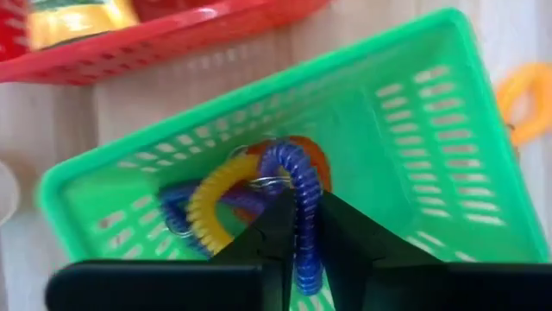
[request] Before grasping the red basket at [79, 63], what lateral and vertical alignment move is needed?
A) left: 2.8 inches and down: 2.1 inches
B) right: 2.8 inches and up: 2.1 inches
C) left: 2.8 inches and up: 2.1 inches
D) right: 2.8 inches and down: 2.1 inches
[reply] C
